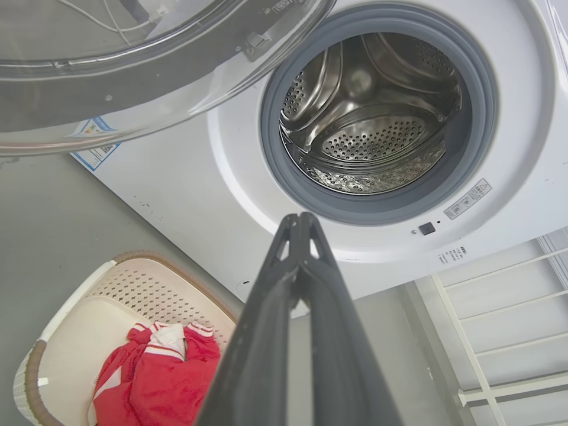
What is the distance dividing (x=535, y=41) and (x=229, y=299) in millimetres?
730

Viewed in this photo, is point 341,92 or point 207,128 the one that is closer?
point 207,128

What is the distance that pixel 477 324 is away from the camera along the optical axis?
5.097 ft

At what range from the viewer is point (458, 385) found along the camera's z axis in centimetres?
158.0

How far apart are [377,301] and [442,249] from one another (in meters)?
0.98

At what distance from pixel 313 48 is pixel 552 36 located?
287 millimetres

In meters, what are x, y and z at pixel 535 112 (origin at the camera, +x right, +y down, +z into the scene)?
(0.342, -0.137, 0.358)

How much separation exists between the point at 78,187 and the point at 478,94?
68.8 cm

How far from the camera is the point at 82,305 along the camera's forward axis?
0.48 meters

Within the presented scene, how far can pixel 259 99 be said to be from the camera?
439mm

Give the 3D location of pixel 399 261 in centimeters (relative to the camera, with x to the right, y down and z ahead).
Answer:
(22.1, 9.4, 54.5)

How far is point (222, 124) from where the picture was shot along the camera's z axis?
0.47 m

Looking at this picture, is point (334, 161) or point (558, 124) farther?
point (334, 161)

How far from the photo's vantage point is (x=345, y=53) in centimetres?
70.4

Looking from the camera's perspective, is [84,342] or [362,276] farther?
[362,276]

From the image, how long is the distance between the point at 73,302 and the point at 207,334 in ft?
0.84

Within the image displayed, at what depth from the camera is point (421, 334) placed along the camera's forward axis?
1.68 meters

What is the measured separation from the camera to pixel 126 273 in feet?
1.55

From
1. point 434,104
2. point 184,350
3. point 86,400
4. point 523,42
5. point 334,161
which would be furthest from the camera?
point 334,161

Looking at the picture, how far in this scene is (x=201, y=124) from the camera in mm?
457

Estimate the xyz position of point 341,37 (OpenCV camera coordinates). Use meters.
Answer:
(0.075, -0.230, 0.366)

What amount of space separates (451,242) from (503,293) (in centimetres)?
141.2

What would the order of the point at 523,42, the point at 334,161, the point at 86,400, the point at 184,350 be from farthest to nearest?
the point at 334,161, the point at 184,350, the point at 86,400, the point at 523,42
